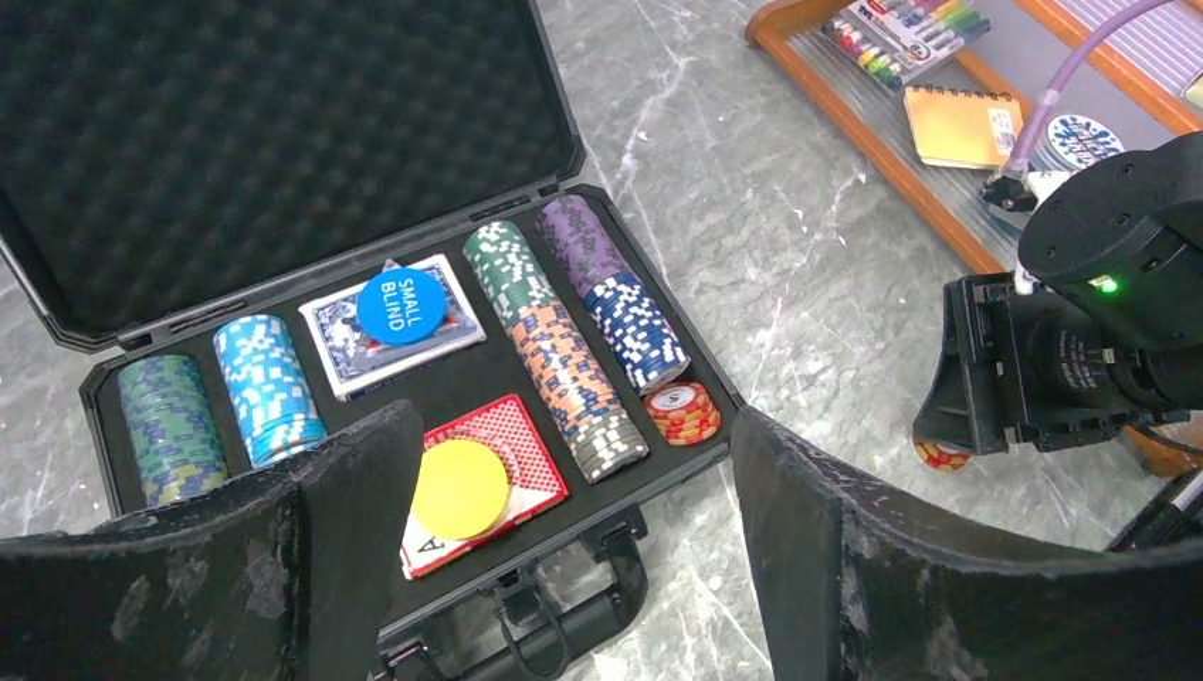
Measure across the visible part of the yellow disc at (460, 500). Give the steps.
Actual size ≈ 4.9 cm
Edge pixels: (452, 539), (473, 442)
Apparent size = √((473 - 452)² + (539 - 442)²) = 99 px
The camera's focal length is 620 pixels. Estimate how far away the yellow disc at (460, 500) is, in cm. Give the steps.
Depth = focal length × actual size / apparent size = 620 × 4.9 / 99 = 30.7 cm
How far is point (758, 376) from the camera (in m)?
0.437
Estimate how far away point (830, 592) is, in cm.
8.5
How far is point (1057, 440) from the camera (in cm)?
32.8
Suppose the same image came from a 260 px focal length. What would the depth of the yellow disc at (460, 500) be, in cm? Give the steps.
Depth = focal length × actual size / apparent size = 260 × 4.9 / 99 = 12.9 cm
